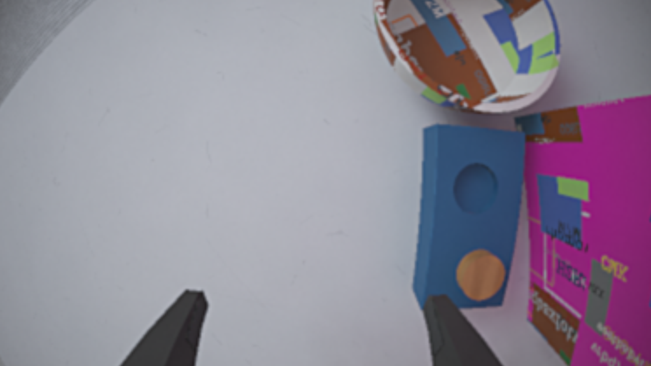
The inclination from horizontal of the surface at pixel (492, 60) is 0 deg.
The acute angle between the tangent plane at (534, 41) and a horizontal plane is 82 deg.
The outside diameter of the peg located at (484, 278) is 2.2 centimeters.
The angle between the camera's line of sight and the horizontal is 82 deg.
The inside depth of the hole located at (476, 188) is 0.5 centimeters.
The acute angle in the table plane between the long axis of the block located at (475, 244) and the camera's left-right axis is 89 deg.
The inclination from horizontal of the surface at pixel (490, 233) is 0 deg.
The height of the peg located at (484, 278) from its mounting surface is 0.9 centimeters.
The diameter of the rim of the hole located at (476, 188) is 2.3 centimeters.
